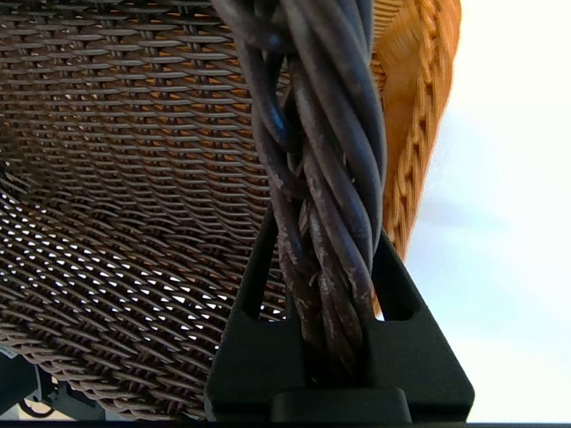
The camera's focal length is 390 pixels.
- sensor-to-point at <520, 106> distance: 0.278 m
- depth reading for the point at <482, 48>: 0.277 m
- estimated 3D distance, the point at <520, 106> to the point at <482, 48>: 0.050 m
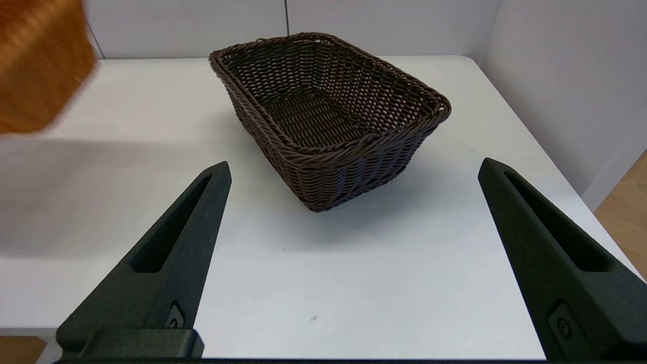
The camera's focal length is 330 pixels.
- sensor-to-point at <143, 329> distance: 0.062 m
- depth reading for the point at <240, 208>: 0.369 m
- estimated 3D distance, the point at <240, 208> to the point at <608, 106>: 0.432 m
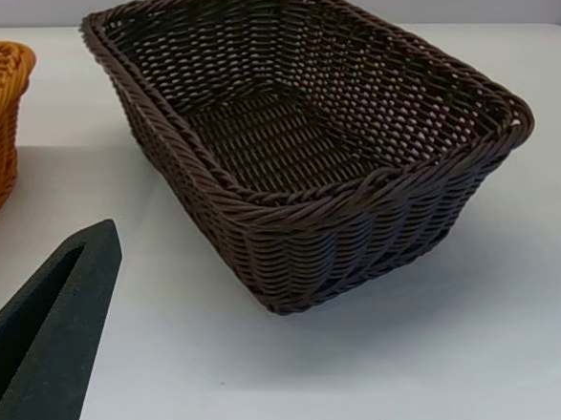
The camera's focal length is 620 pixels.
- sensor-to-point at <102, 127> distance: 0.548 m
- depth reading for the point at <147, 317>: 0.362 m
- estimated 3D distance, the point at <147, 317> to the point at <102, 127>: 0.241 m
